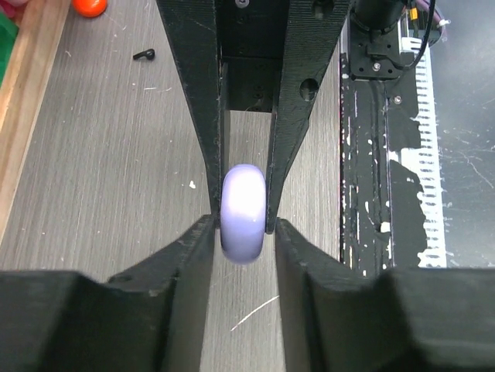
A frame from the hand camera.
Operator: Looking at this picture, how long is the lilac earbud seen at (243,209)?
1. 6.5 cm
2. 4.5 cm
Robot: 2. 4.5 cm
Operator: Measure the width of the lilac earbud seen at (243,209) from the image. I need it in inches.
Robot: 0.8 in.
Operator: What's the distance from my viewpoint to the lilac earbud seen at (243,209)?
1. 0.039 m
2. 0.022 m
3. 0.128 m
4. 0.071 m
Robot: 3. 0.128 m
